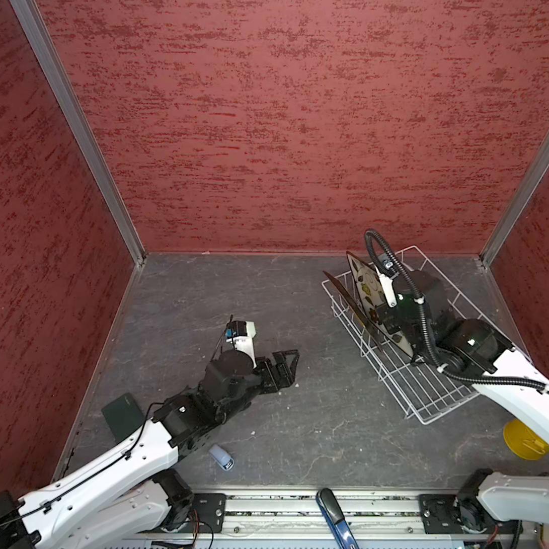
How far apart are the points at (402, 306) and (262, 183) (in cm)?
67.5
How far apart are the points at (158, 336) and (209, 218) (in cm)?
40.0
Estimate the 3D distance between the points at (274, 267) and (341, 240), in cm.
25.0
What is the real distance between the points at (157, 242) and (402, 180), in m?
0.829
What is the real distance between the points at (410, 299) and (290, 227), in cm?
72.8
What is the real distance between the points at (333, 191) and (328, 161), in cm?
9.8
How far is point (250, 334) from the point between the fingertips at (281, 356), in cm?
10.8
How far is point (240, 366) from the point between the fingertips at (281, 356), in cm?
20.5
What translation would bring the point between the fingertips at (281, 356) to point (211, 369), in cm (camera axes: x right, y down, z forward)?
-9.7, -1.9, -21.5
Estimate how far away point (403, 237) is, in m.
1.251
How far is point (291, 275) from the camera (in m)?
1.195
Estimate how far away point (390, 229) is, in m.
1.185
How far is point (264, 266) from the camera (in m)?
1.219
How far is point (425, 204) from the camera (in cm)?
112.7
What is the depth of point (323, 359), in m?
0.996
